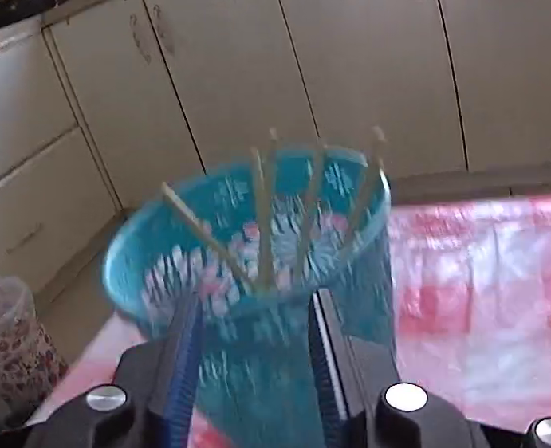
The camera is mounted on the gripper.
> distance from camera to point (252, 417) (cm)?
20.9
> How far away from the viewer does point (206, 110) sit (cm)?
133.3
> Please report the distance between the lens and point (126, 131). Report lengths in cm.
145.6
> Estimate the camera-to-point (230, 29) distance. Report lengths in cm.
117.6
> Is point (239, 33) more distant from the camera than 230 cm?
no
